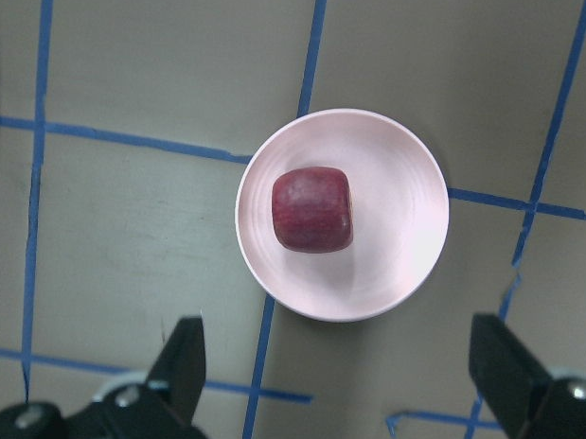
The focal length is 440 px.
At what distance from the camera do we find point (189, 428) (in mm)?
84

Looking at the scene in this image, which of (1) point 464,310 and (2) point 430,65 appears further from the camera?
(1) point 464,310

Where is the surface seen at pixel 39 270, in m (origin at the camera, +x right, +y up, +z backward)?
(-0.252, -0.050, -0.446)

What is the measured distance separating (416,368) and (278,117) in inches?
11.74

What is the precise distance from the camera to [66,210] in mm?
434

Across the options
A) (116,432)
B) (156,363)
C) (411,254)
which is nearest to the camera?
(116,432)

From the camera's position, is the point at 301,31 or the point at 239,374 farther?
the point at 239,374

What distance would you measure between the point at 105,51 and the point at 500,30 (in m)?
0.36

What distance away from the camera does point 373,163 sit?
0.42m

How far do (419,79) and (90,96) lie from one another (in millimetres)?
305

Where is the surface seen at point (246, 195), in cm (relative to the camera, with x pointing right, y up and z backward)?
(-4.3, 2.2, -41.1)

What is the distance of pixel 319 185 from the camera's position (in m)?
0.35

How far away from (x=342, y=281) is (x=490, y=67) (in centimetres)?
24.7

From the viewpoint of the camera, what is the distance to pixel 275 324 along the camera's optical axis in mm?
459

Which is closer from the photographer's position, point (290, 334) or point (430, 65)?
point (430, 65)

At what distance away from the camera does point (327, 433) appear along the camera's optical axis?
48.5 cm

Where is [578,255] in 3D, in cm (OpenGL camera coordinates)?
(29.2, -3.7, -44.4)

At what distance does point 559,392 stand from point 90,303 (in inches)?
17.55

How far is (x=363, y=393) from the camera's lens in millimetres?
475

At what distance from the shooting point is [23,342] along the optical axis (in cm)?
46.1

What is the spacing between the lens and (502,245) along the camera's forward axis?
44.2 centimetres

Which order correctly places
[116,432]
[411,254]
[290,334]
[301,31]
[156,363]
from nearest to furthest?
[116,432], [156,363], [301,31], [411,254], [290,334]

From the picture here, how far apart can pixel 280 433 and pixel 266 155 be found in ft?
1.00
